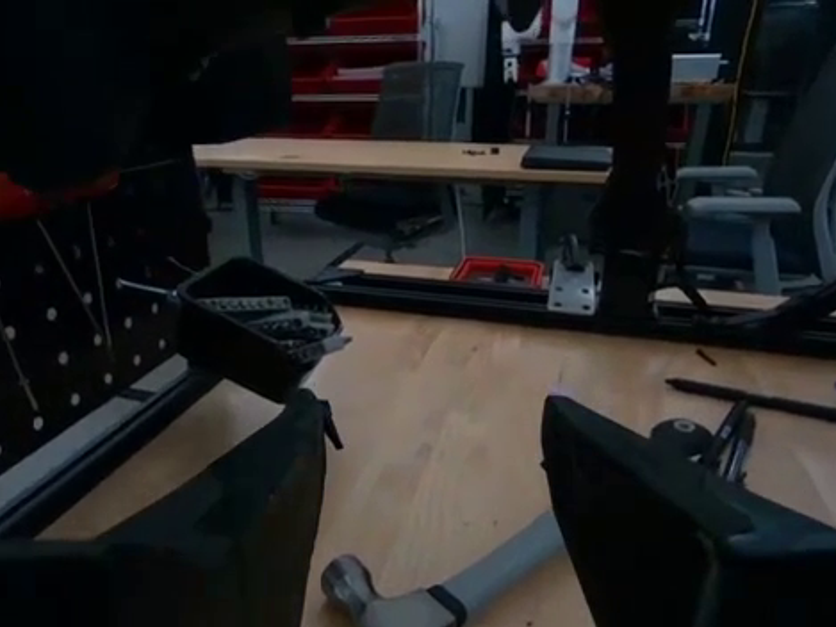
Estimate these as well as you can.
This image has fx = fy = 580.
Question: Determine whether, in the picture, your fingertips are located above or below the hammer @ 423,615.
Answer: above

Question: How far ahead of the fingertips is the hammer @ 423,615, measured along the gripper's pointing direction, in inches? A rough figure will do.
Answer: approx. 5 in

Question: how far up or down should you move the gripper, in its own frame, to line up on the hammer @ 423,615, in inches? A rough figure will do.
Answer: 7 in down

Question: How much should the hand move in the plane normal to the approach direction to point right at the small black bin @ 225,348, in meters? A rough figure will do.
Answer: 0.12 m left and 0.10 m down

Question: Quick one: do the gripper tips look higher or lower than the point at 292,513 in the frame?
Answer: higher

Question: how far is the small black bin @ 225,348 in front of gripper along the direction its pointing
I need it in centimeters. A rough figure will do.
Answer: approx. 29 cm

